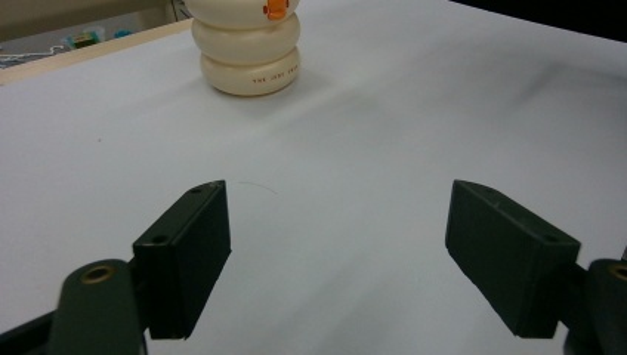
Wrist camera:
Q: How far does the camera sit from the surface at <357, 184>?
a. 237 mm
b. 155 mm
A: a.
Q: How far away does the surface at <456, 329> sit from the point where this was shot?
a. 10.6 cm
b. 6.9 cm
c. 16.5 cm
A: c.
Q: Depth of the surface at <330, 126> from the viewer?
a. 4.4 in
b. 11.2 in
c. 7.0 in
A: b.
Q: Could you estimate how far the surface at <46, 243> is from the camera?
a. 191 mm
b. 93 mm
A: a.
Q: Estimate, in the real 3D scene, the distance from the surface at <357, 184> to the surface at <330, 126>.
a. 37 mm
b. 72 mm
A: b.
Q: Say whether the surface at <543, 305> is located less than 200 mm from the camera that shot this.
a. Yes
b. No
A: a.
